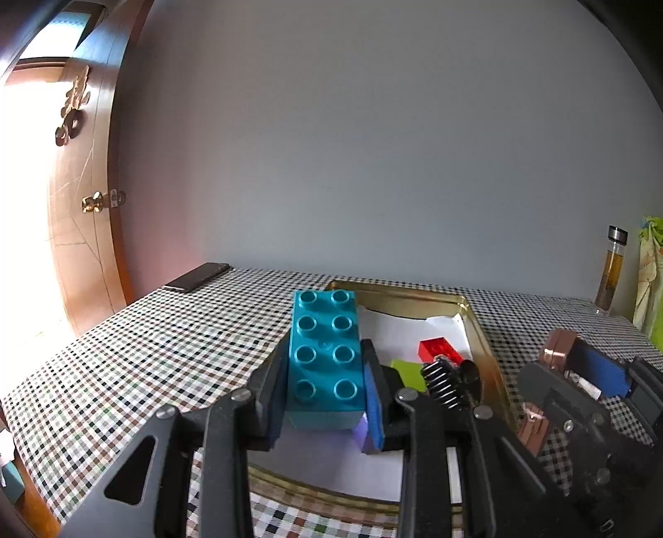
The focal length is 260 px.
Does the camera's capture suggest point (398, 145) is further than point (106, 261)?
No

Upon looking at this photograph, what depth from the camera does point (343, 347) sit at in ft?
0.325

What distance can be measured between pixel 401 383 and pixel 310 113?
0.518 metres

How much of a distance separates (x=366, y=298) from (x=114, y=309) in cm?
81.0

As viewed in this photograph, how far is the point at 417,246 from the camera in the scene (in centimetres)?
47.5

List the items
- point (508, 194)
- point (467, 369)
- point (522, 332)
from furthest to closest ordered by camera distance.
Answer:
1. point (508, 194)
2. point (522, 332)
3. point (467, 369)

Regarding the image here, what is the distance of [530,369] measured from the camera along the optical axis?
218 mm

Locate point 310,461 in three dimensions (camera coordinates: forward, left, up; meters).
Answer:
(0.145, 0.009, -0.125)

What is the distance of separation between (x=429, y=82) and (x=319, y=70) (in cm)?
22.7

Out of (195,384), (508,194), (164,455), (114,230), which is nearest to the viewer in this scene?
(164,455)

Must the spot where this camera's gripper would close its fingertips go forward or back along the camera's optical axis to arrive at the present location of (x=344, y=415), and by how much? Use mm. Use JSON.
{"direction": "back", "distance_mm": 41}

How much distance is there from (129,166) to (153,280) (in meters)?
0.391

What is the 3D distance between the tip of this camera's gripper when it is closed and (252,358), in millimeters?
159

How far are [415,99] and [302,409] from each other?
528 millimetres

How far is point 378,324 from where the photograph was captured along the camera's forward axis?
0.320 metres

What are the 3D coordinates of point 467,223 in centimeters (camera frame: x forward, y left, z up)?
(43.3, -28.3, 11.7)

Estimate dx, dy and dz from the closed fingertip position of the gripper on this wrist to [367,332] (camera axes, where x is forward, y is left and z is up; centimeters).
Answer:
(17.3, -5.3, -2.7)

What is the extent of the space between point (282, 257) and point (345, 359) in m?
0.473

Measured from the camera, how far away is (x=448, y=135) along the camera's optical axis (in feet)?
1.257

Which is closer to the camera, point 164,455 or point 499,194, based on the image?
point 164,455

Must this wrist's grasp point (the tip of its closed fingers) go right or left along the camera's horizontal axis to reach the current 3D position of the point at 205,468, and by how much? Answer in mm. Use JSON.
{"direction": "left", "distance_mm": 28}

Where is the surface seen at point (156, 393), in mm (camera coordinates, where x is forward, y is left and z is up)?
(192, 165, -109)

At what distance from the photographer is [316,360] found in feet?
0.319

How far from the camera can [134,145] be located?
1.777ft

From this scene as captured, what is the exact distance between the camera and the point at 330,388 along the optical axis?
91 mm

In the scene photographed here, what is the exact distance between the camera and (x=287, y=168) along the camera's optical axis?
1.584ft

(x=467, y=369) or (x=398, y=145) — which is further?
(x=398, y=145)
